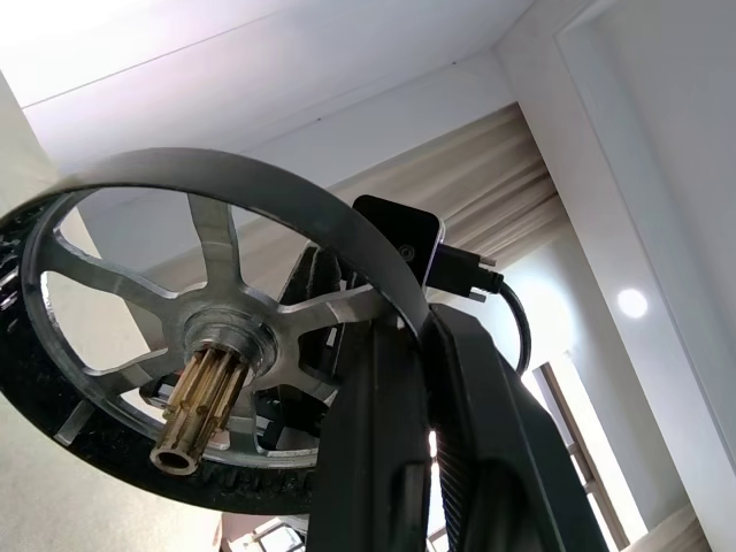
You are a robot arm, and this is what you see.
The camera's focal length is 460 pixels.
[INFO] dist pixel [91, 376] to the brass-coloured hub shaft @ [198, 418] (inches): 2.2
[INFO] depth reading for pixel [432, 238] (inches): 7.4
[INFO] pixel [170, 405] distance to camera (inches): 3.6
